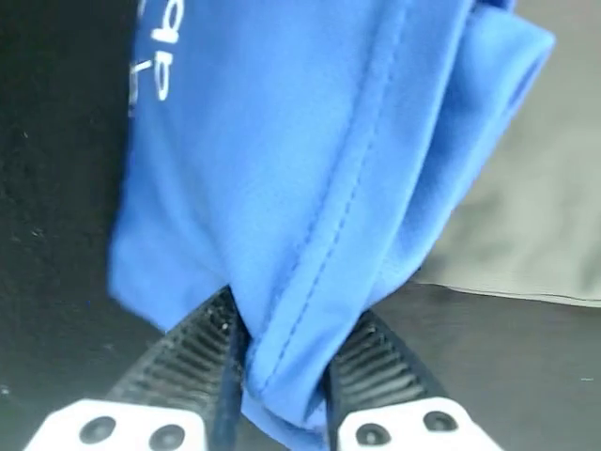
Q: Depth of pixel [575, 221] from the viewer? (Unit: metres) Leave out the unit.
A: 0.225
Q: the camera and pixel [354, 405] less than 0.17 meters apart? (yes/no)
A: Yes
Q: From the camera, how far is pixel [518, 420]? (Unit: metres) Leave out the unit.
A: 0.258
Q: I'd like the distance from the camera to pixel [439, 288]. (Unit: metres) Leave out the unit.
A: 0.240
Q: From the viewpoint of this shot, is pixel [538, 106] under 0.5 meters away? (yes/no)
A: Yes
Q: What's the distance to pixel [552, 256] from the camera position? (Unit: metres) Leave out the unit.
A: 0.228
